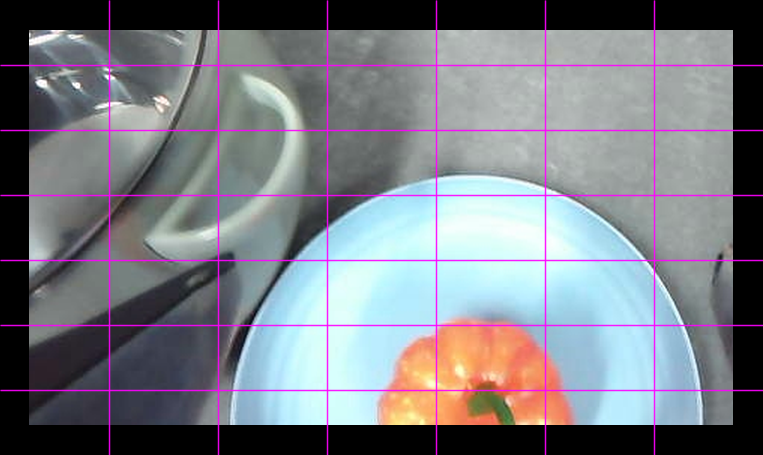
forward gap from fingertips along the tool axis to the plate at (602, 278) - 6.6 in
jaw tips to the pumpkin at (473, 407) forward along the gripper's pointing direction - 3.4 in
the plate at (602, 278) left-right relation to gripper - Right
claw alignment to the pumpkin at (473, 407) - Left: 0.1 in; down: 4.5 in
